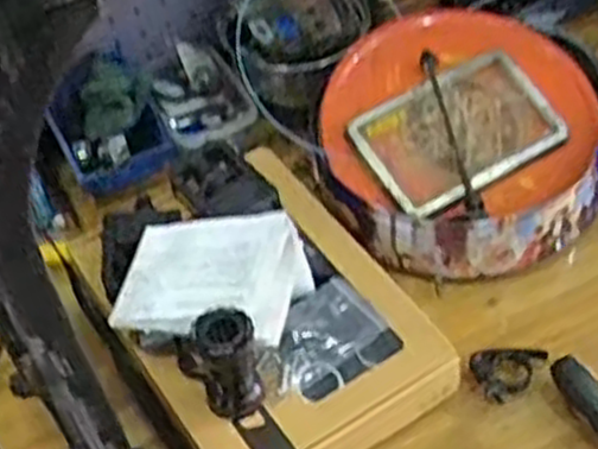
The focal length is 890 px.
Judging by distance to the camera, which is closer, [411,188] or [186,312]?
[186,312]

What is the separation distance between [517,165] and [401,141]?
0.373 ft

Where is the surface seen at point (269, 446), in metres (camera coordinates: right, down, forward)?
(-0.023, 0.176, 0.695)

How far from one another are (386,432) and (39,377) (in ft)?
1.213

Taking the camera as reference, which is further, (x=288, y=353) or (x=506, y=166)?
(x=506, y=166)

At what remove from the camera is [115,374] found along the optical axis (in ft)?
2.656

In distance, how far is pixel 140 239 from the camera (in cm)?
81.1

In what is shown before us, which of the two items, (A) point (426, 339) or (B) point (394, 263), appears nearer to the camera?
(A) point (426, 339)

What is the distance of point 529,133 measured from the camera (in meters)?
0.868

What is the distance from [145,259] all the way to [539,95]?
41.4 centimetres

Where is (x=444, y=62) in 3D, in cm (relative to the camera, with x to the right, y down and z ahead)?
(14.7, -16.1, 91.7)

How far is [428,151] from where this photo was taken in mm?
870

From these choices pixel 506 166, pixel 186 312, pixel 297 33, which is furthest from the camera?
pixel 297 33

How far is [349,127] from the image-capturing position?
34.46 inches

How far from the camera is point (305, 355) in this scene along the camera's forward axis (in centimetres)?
74.5

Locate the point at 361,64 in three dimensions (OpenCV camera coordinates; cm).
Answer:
(6.0, -15.0, 87.1)

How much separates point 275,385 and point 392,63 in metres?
0.348

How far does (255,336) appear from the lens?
0.698m

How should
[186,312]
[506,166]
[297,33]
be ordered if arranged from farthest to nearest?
[297,33]
[506,166]
[186,312]

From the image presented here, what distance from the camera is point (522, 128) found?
34.40 inches

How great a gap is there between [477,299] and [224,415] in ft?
1.000

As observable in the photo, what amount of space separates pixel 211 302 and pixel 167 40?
41.3 cm

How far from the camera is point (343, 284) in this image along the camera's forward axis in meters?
0.784
